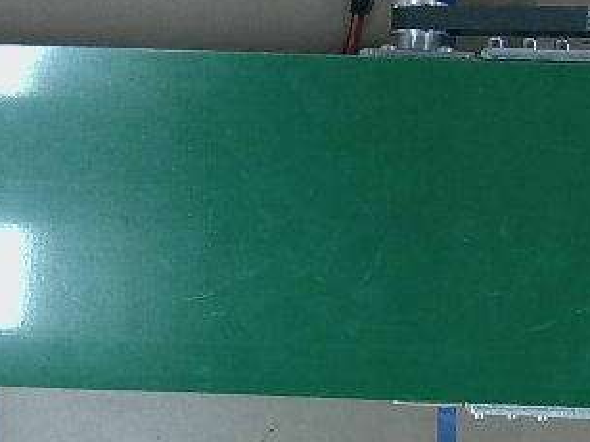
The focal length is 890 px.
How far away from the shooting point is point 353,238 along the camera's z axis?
15.43 inches

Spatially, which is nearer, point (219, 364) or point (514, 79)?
point (514, 79)

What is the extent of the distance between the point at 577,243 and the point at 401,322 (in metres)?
0.086

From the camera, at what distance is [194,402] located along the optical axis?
0.475 m

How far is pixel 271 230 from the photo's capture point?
39.7cm

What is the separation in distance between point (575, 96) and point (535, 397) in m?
0.135

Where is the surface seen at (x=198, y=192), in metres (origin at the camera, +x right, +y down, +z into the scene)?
(-0.042, -0.013, 0.399)

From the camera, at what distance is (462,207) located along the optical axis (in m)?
0.385

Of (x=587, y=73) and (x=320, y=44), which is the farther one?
(x=320, y=44)

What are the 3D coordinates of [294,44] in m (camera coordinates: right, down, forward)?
(0.000, -0.088, 0.452)

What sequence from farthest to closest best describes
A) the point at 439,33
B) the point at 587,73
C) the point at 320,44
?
the point at 320,44 > the point at 439,33 > the point at 587,73

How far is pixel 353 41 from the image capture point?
0.445 m

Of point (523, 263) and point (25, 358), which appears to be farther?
point (25, 358)

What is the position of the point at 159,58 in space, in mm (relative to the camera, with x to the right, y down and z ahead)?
(-57, -70, 393)

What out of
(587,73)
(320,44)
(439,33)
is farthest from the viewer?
(320,44)

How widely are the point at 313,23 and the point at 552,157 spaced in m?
0.144

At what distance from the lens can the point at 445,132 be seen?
381 millimetres

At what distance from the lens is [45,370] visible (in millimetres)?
415

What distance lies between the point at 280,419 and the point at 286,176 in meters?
0.147

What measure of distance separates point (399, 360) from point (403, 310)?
0.023 metres

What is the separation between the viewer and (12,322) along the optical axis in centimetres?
41.5

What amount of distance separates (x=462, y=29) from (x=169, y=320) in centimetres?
18.5

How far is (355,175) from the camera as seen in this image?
38.9 cm
